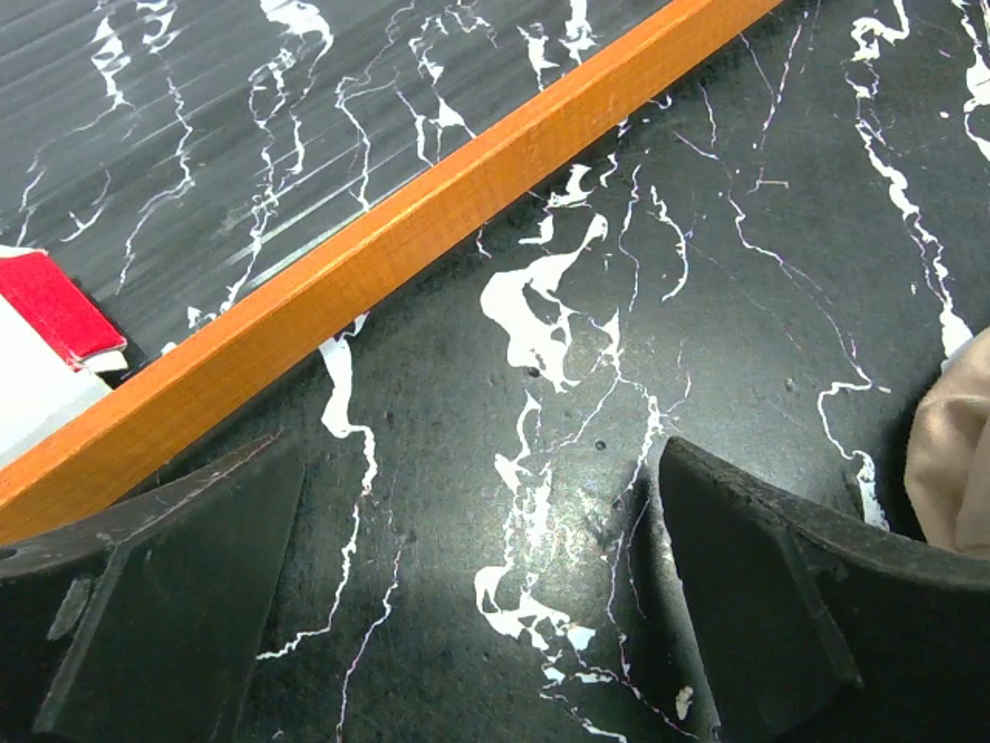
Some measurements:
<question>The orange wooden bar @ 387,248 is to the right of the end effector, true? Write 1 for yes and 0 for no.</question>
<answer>0</answer>
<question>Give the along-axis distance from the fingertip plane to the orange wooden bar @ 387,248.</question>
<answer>40 millimetres.</answer>
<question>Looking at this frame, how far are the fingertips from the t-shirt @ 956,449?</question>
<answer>117 millimetres.</answer>
